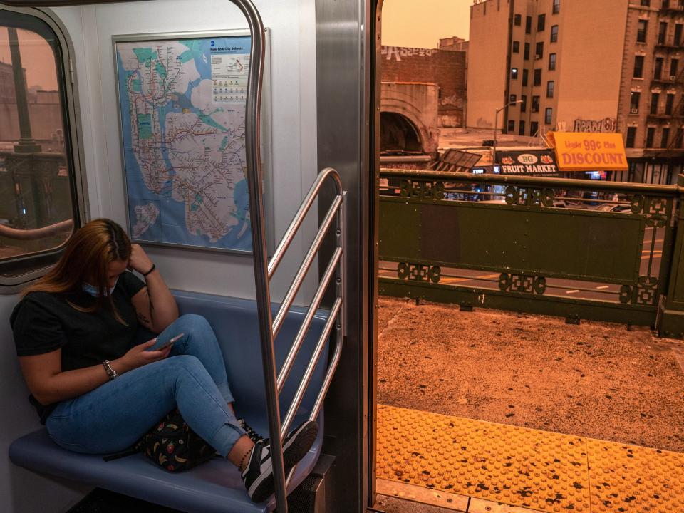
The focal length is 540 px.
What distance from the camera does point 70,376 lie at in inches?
90.9

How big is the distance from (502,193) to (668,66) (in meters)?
49.6

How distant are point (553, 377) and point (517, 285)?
1.47m

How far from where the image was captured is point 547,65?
38.2m

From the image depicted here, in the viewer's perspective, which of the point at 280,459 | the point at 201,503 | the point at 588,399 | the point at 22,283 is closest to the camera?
the point at 280,459

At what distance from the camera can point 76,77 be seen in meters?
2.80

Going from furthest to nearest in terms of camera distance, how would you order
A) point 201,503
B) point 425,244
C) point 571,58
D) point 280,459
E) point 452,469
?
point 571,58 → point 425,244 → point 452,469 → point 201,503 → point 280,459

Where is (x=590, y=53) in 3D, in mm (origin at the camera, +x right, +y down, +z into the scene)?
(17051, -13969, 37406)

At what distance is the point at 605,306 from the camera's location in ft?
17.8

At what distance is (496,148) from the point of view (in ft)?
116

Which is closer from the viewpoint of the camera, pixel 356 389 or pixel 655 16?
pixel 356 389

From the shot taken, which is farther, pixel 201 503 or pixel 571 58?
pixel 571 58

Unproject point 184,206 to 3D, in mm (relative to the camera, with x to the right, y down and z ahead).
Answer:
(-831, -264, 2867)

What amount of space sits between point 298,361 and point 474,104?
121ft

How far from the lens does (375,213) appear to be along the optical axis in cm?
258

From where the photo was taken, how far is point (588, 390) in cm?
418

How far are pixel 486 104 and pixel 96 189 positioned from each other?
3736cm

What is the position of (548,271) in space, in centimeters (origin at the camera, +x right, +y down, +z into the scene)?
(209, 15, 550)

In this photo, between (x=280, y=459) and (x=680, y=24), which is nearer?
(x=280, y=459)

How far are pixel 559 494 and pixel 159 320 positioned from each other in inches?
91.0

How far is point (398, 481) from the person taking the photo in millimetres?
3059

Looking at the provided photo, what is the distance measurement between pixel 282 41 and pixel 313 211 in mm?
776

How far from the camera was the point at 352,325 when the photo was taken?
2600 mm
